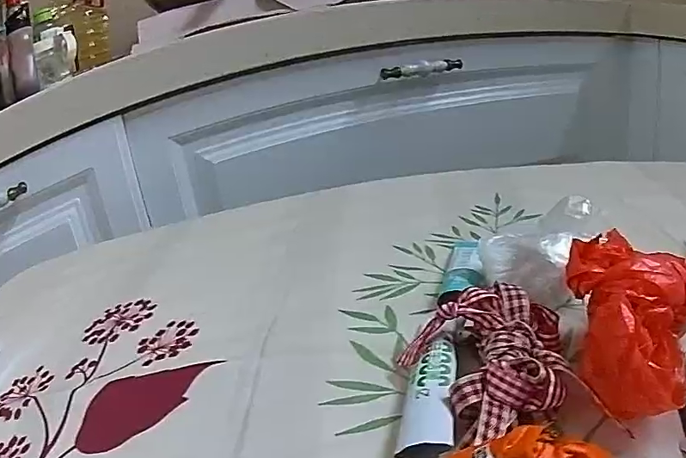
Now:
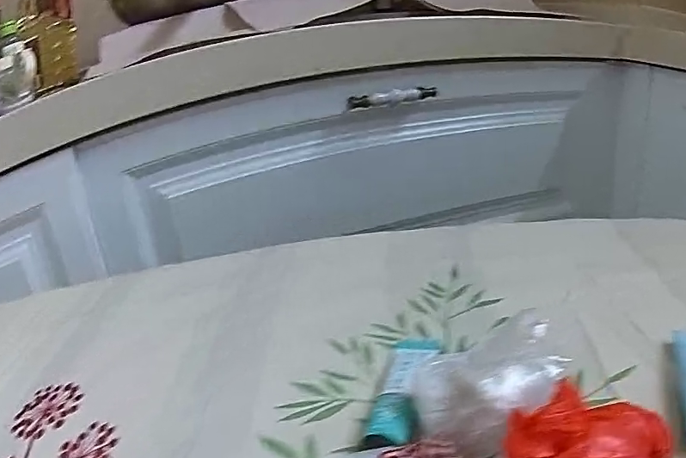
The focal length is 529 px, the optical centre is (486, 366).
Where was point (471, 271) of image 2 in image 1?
[512, 197]
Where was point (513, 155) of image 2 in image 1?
[533, 123]
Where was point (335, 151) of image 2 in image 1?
[369, 118]
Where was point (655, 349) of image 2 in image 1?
[680, 245]
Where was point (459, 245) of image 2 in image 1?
[499, 180]
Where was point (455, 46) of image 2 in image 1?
[477, 22]
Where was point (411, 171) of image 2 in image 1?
[439, 138]
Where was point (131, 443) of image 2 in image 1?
[213, 329]
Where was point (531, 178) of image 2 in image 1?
[551, 145]
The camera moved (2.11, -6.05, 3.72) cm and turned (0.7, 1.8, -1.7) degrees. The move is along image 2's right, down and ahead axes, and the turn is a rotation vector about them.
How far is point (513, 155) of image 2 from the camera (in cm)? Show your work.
Match in image 1: (533, 123)
Lens distortion: too large to triangulate
Estimated depth ≈ 75.7 cm
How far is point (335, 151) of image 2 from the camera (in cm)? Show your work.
Match in image 1: (369, 118)
Lens distortion: too large to triangulate
Estimated depth ≈ 60.6 cm
